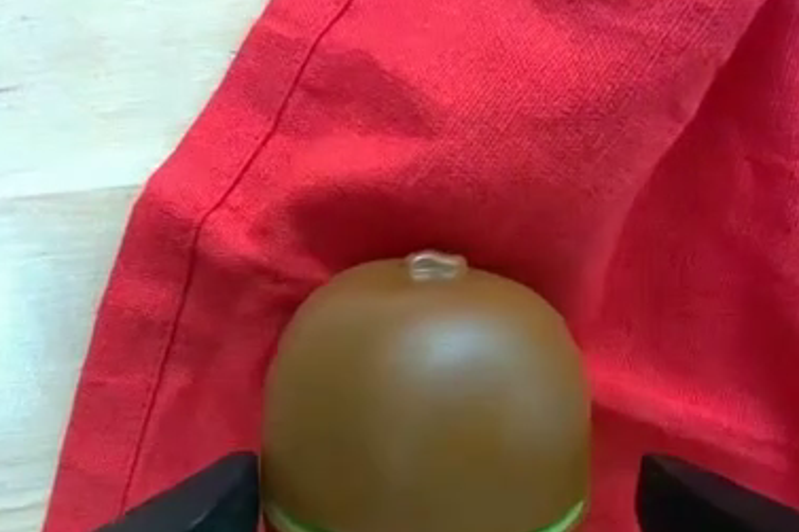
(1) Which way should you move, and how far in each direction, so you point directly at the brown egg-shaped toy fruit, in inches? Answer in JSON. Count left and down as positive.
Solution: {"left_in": 0.3, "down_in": -0.6}
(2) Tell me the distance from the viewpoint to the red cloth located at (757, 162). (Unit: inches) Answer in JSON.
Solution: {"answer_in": 4.5}
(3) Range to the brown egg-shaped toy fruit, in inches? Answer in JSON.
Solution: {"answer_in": 3.5}
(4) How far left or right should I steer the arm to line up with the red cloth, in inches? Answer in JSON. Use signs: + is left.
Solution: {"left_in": -1.9}
